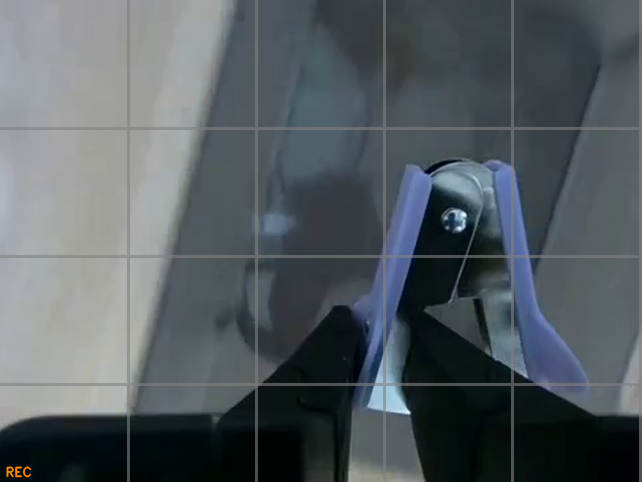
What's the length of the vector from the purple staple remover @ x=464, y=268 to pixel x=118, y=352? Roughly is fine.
16 centimeters
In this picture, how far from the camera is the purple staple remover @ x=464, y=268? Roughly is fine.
9 centimeters
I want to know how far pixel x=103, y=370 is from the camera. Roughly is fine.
19 centimeters
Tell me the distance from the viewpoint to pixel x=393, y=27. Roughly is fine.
18 centimeters
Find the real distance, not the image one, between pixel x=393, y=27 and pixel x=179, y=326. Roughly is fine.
16 centimeters
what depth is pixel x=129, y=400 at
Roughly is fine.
19 centimeters
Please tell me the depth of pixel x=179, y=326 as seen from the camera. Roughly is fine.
19 centimeters
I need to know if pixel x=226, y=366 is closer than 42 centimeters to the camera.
yes
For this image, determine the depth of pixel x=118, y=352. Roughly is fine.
19 centimeters
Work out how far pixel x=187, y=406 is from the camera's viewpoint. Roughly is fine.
19 centimeters
